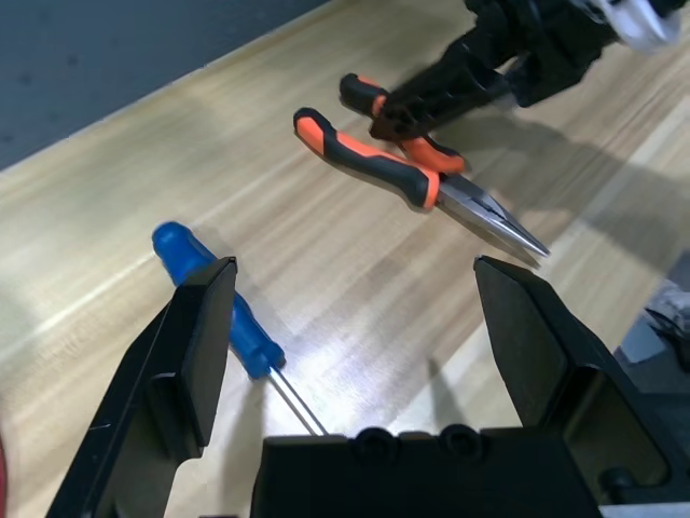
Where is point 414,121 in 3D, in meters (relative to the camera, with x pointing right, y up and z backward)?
(0.039, 0.077, -0.234)

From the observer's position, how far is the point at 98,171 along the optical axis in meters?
0.248

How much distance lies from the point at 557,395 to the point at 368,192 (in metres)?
0.183

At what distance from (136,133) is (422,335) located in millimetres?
209

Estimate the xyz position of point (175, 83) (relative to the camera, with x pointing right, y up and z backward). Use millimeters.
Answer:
(-112, 117, -280)

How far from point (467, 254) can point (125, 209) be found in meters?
0.193

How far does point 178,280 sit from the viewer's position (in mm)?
202

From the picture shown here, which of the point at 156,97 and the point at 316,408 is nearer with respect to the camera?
the point at 316,408

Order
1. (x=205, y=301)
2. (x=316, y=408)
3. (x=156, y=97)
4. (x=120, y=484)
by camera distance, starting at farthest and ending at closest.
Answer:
(x=156, y=97) > (x=316, y=408) > (x=205, y=301) > (x=120, y=484)

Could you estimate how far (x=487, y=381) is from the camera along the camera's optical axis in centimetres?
20.4

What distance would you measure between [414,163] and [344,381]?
0.127m

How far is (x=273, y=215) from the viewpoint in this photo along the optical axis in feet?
0.790

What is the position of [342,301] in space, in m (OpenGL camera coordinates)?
(-0.001, -0.021, -0.220)

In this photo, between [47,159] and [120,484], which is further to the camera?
[47,159]

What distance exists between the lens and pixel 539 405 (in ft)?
0.298

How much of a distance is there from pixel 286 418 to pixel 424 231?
12.4cm

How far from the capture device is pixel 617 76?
1.043 feet

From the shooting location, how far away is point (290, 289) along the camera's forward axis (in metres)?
0.221

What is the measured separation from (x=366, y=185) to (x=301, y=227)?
0.158ft

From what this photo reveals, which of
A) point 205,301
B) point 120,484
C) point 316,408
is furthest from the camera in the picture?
point 316,408

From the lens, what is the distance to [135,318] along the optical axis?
0.210 metres

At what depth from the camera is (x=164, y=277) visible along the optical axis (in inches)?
8.69

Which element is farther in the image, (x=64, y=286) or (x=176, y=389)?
(x=64, y=286)
